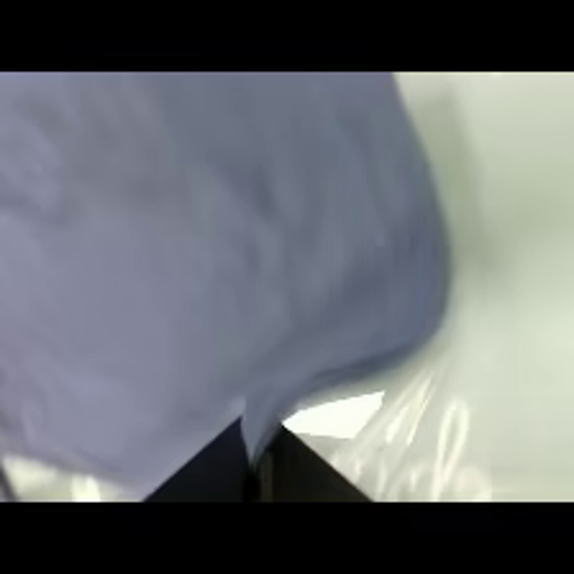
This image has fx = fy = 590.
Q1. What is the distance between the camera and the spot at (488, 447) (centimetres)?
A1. 19.7 centimetres

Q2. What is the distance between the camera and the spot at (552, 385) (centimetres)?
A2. 17.2 centimetres

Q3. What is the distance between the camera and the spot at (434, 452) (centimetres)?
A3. 21.2 centimetres

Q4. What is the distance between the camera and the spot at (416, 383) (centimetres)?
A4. 20.3 centimetres

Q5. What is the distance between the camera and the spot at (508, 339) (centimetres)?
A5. 17.4 centimetres

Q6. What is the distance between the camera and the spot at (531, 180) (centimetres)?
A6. 15.0 centimetres

